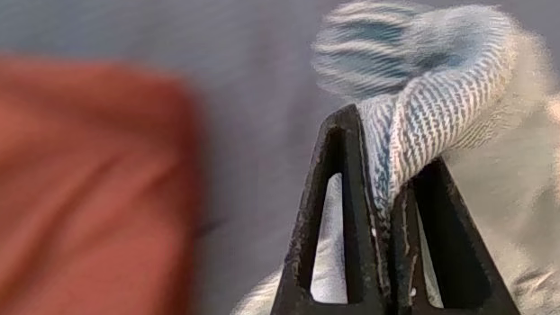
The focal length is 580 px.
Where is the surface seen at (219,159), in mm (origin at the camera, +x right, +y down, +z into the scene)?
(-32, 1, 315)

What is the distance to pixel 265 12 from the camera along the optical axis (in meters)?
0.328

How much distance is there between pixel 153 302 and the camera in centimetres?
27.1

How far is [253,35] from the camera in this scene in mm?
326

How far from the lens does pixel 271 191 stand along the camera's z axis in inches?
12.19

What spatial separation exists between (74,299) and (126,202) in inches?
1.80

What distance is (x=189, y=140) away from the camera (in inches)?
12.16

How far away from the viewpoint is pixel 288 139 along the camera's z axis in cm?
31.3

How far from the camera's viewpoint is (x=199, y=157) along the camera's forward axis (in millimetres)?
312

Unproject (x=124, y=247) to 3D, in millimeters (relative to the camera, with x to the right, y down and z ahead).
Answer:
(-68, 40, 263)

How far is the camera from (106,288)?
0.258 m

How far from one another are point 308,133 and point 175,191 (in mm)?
77

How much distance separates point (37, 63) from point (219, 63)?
95mm

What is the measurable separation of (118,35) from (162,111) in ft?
0.183

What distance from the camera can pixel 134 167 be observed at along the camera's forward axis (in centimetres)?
27.5

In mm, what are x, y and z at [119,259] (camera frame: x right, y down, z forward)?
(-70, 45, 261)
